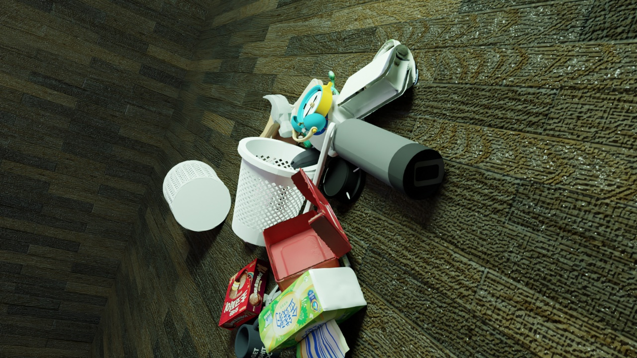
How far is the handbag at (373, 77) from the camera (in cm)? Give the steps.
Edge pixels: (343, 113), (410, 50)
Actual size across the view ≈ 18.1 cm
Size in the image = √((410 − 343)² + (113 − 50)²) = 92 px
Focal length ≈ 460 px
Depth = focal length × actual size / size in the image = 460 × 18.1 / 92 = 90.5 cm
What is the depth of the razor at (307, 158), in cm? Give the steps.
Edge pixels: (290, 163), (319, 155)
Actual size across the view ≈ 6.5 cm
Size in the image = √((319 − 290)² + (163 − 155)²) = 30 px
Depth = focal length × actual size / size in the image = 460 × 6.5 / 30 = 99.7 cm
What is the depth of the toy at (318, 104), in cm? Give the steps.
Edge pixels: (333, 71), (296, 141)
Actual size across the view ≈ 18.4 cm
Size in the image = √((333 − 296)² + (141 − 71)²) = 79 px
Depth = focal length × actual size / size in the image = 460 × 18.4 / 79 = 107.1 cm
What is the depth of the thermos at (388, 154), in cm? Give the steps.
Edge pixels: (333, 136), (442, 182)
Actual size across the view ≈ 20.5 cm
Size in the image = √((442 − 333)² + (182 − 136)²) = 118 px
Depth = focal length × actual size / size in the image = 460 × 20.5 / 118 = 79.9 cm
